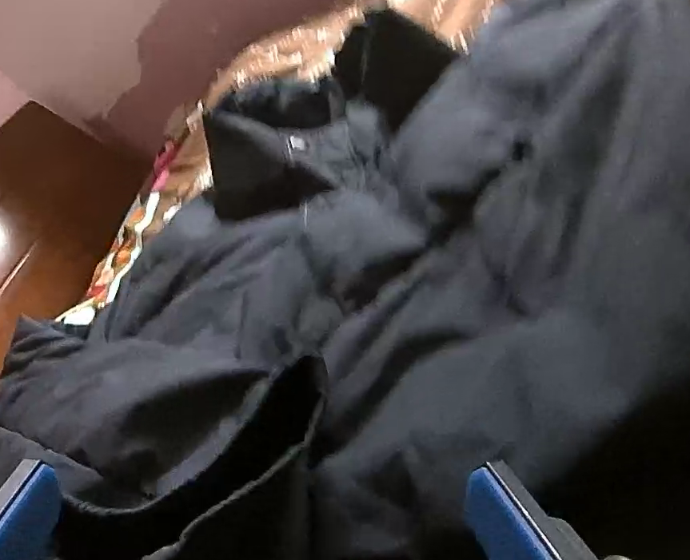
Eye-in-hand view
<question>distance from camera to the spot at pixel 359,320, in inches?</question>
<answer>7.7 in</answer>
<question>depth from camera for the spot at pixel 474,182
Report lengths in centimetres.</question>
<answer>18.5 cm</answer>
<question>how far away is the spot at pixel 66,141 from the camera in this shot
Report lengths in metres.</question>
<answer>1.259 m</answer>
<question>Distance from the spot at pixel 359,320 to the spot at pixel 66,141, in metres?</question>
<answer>1.414 m</answer>
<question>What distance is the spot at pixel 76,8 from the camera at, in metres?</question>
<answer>1.078 m</answer>
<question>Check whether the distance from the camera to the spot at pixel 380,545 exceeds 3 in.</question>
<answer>yes</answer>
